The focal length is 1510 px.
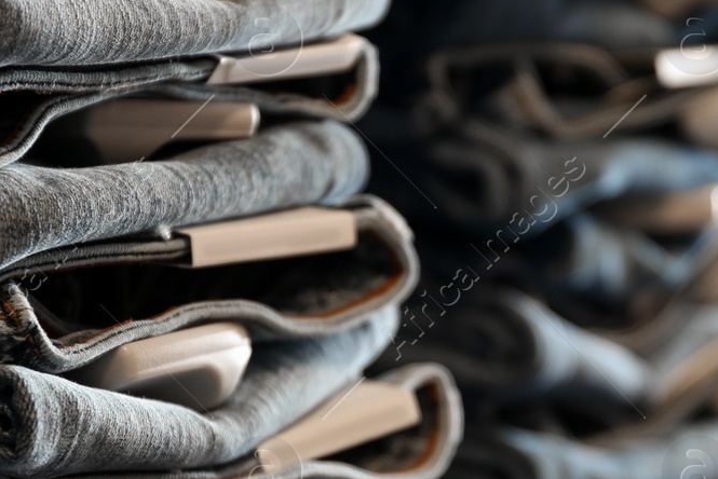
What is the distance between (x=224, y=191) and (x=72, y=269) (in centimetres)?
5

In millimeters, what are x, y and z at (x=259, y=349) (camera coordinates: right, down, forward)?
(-35, 39, 534)

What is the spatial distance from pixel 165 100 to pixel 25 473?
13 cm

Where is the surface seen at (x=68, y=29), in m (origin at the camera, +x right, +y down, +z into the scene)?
(-0.08, -0.06, 0.43)

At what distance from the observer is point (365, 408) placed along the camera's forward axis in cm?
56

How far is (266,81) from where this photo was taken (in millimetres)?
528

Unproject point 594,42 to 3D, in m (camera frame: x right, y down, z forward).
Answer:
(0.11, -0.09, 0.71)

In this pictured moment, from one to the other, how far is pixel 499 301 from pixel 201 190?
226mm

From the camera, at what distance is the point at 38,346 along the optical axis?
43cm

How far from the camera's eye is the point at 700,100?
74 cm

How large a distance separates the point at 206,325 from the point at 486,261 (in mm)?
220

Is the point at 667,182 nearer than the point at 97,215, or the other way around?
the point at 97,215

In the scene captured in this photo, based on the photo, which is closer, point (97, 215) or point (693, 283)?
point (97, 215)

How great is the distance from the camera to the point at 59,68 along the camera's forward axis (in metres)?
0.45

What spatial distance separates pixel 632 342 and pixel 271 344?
259 millimetres

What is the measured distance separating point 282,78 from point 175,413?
0.42 feet

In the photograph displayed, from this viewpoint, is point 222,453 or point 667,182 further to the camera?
point 667,182

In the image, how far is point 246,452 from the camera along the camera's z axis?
0.50 metres

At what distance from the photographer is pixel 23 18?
1.35ft

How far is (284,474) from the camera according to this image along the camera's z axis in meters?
0.51

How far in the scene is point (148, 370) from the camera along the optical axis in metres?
0.46
